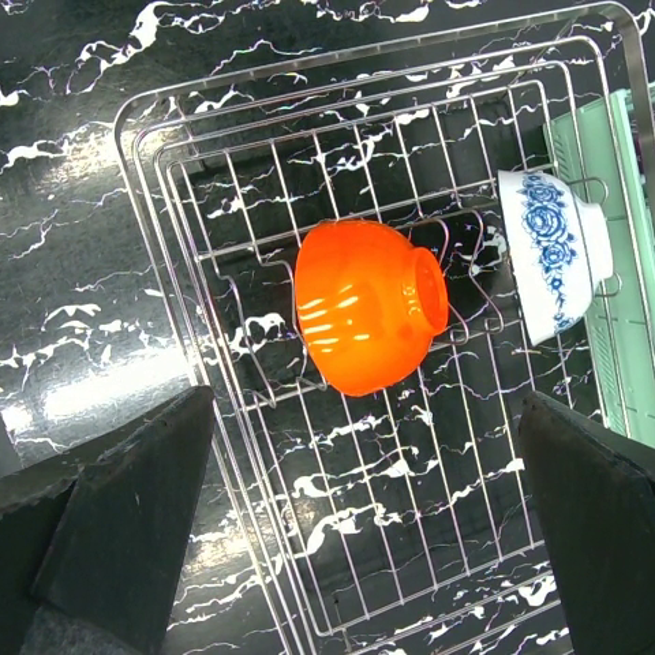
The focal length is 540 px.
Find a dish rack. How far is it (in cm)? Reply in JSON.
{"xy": [382, 505], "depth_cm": 43.6}
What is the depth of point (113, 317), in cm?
37.0
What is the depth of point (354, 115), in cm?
39.2
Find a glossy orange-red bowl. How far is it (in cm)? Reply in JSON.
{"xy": [370, 289], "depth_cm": 29.5}
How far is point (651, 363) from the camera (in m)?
0.40
